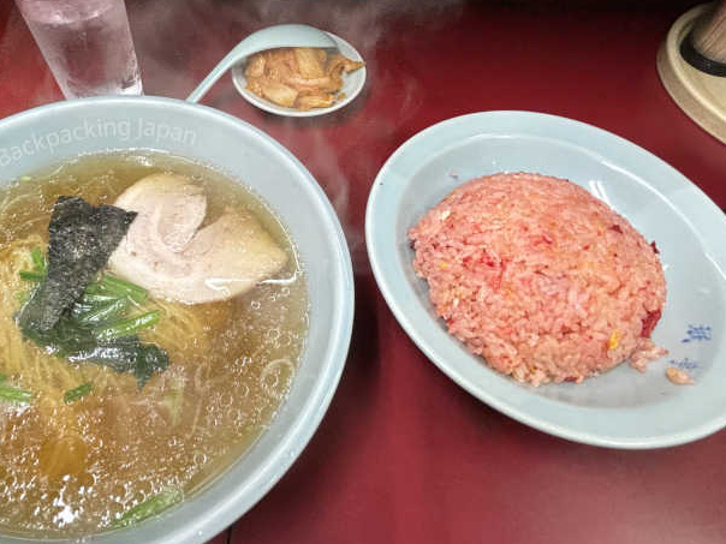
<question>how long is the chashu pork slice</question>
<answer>8.3 cm</answer>
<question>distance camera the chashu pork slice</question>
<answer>33.4 cm</answer>
